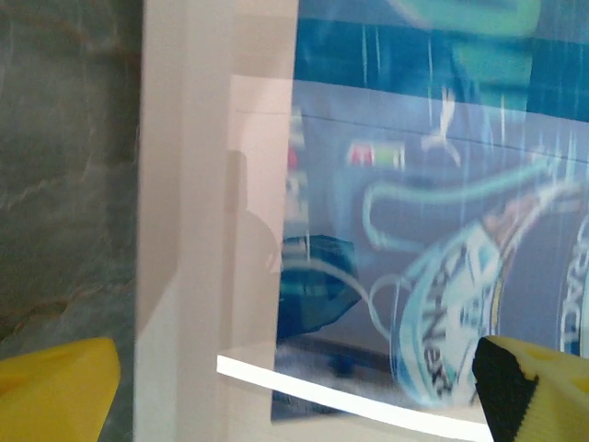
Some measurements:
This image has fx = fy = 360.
How far off is the surface at [74, 225] from whoever took this picture (cm)? No need to be exact. Leave out the unit.

11

how much further back is the surface at [106, 236] compared to the surface at [503, 394]
Report lengths in cm. No need to be exact. Leave out the unit.

3

depth of the surface at [129, 269]
Report lengths in cm. No need to be exact. Leave out the unit.

12

does the surface at [133, 416] exceed 8 centimeters in distance from the camera

yes

distance camera the surface at [121, 339]
Report lengths in cm. No need to be exact. Leave out the unit.

12

Distance of the surface at [106, 138] from camera < 30 centimeters?

yes

Roughly how far is the surface at [129, 269] from the surface at [121, 339] in the actual scene (cm)? No need to be exact. Leave out the unit.

2

